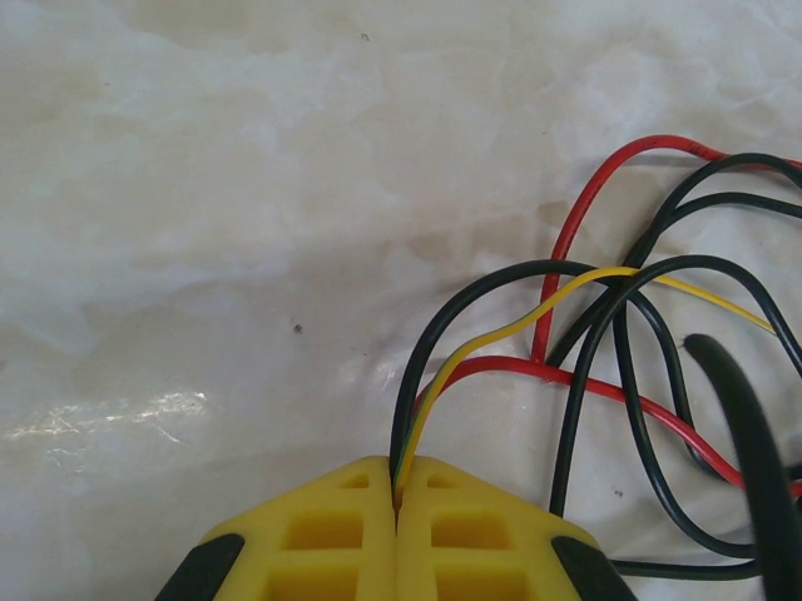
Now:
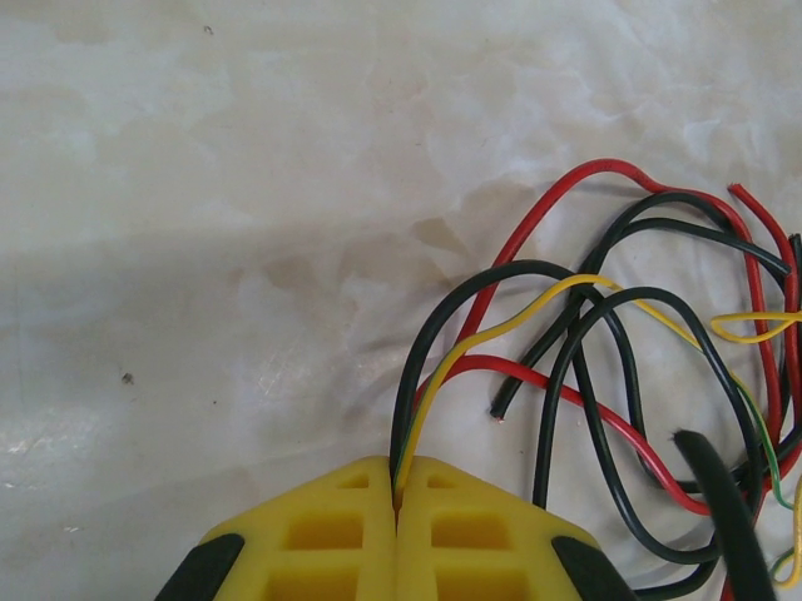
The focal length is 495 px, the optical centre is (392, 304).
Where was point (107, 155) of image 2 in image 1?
[285, 144]
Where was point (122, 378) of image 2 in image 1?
[293, 328]
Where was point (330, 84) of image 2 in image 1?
[466, 80]
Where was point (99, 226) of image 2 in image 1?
[279, 201]
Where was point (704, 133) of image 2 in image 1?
out of view
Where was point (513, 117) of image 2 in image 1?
[636, 106]
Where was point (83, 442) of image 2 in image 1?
[264, 377]
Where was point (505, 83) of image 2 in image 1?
[629, 73]
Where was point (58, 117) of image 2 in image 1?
[250, 113]
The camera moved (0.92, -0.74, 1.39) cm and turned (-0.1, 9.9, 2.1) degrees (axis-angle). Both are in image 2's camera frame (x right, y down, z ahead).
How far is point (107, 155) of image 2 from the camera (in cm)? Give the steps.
Same point in image 1: (285, 144)
Lens distortion: small
Without the rotation = (285, 144) rotated by (0.1, -9.9, -2.1) degrees = (185, 140)
Parallax in x = 185 - 107 = 78 px
Pixels from centre = 185 - 392 = -207 px
Depth = (focal length * move right - pixels from centre * move ahead) / parallax = (495 * 0.92 - (-207) * 1.39) / 78 = (455.4 - (-287.73)) / 78 = 743.13 / 78 = 9.5 cm
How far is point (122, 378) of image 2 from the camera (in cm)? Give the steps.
Same point in image 1: (293, 328)
Lens distortion: small
Without the rotation = (293, 328) rotated by (0.1, -9.9, -2.1) degrees = (201, 334)
Parallax in x = 201 - 122 = 79 px
Pixels from centre = 201 - 392 = -191 px
Depth = (focal length * move right - pixels from centre * move ahead) / parallax = (495 * 0.92 - (-191) * 1.39) / 79 = (455.4 - (-265.49)) / 79 = 720.89 / 79 = 9.1 cm
